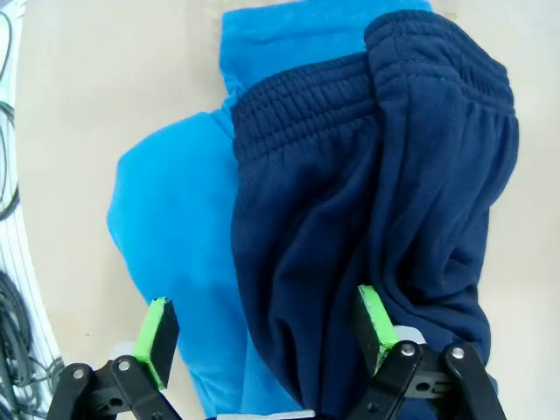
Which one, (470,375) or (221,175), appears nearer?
(470,375)

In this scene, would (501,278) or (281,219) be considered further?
(501,278)

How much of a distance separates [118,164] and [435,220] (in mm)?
170

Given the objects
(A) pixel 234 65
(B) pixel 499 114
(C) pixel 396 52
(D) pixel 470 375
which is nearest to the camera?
(D) pixel 470 375

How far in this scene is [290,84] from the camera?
12.0cm

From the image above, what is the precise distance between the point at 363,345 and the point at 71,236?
24.5cm

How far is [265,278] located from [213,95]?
14.7cm

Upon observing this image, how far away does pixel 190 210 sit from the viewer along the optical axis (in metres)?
0.16

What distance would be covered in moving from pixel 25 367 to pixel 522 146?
0.75 m

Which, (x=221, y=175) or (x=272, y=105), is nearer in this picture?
(x=272, y=105)

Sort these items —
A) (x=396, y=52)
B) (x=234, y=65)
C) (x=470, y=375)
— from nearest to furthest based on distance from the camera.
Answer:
(x=470, y=375) → (x=396, y=52) → (x=234, y=65)

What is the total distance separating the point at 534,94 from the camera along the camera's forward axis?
0.20 meters

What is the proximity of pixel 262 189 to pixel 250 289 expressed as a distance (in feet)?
0.14

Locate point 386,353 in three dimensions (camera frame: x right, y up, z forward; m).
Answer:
(0.036, -0.045, 0.096)

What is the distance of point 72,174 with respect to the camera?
22.7 centimetres

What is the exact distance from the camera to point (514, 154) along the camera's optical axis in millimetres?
155

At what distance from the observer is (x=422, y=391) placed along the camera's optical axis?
84 millimetres

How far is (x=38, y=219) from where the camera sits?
0.23 m

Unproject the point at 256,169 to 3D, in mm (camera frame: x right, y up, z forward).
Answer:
(-9, 19, 120)

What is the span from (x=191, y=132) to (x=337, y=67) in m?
0.09

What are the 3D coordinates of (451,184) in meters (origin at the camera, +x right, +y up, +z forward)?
(0.072, 0.014, 0.119)

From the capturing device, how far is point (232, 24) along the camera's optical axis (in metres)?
0.20

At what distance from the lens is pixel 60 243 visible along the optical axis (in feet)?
0.77
